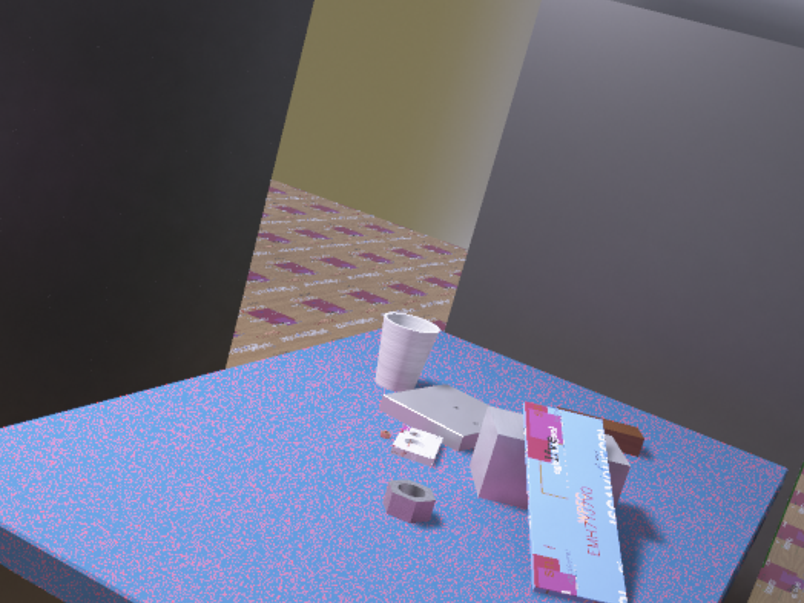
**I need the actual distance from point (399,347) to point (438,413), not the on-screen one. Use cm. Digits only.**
11

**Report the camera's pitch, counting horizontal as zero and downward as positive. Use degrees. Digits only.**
13

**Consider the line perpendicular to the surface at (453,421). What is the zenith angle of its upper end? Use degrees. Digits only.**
1

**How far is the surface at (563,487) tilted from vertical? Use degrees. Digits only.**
68

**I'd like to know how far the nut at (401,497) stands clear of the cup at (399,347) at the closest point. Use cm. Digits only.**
29

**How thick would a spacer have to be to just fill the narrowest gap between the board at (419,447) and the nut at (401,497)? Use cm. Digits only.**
10

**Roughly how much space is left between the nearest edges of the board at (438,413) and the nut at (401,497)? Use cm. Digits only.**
16

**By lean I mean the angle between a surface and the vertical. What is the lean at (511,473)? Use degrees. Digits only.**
0

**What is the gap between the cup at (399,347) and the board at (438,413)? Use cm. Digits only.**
2

